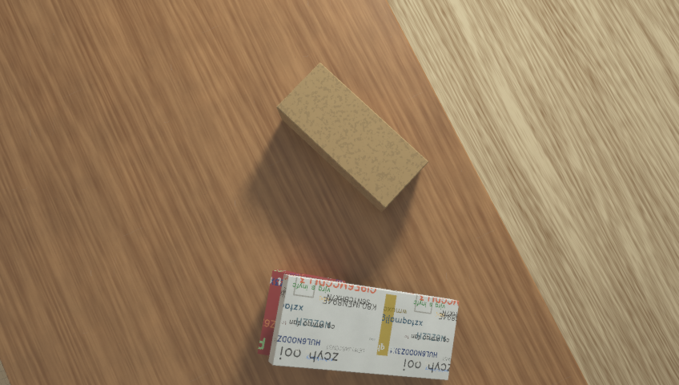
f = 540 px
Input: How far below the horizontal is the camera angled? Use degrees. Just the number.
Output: 83
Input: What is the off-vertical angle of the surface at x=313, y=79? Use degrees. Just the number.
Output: 90
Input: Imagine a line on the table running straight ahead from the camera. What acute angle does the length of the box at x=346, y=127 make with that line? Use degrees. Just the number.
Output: 47
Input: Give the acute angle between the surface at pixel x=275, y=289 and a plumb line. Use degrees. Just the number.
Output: 90
